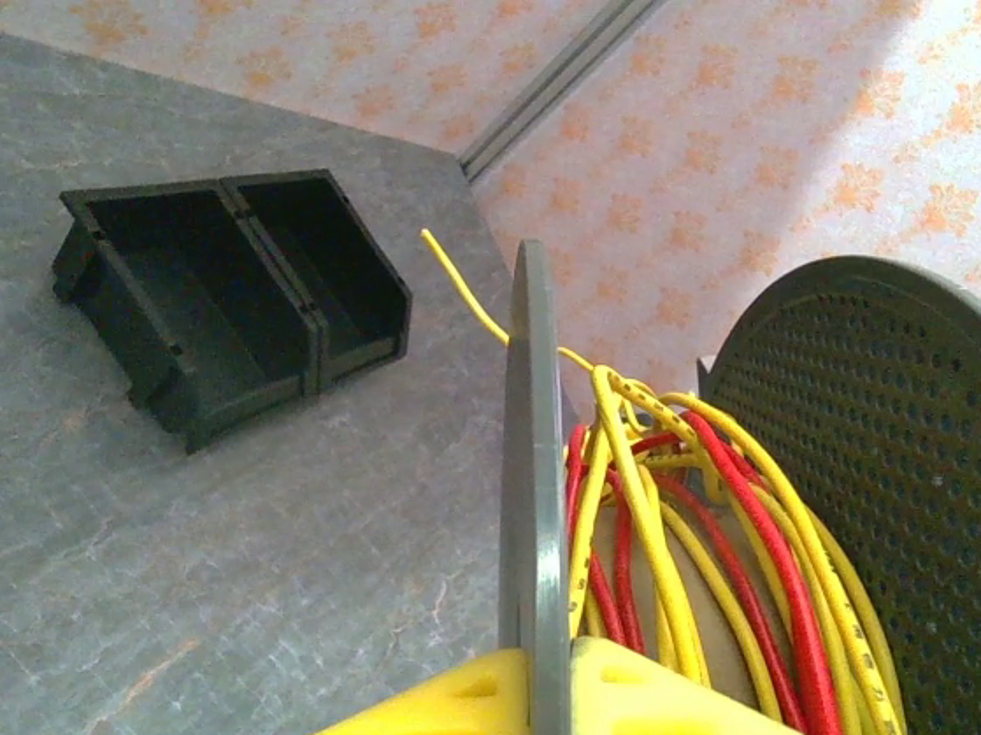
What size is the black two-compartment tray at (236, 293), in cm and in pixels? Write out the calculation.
Physical size ≈ 23.9 cm
Opposite edges: (101, 333), (358, 217)
Apparent size = √((358 − 101)² + (333 − 217)²) = 282 px
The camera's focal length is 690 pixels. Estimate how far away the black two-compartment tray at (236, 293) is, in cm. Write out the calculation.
Depth = focal length × physical size ÷ apparent size = 690 × 23.9 ÷ 282 = 58.5 cm
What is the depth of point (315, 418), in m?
0.60
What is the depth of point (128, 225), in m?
0.50
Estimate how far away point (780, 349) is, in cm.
16.1
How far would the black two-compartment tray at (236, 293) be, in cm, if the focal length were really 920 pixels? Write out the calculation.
Depth = focal length × physical size ÷ apparent size = 920 × 23.9 ÷ 282 = 78.0 cm
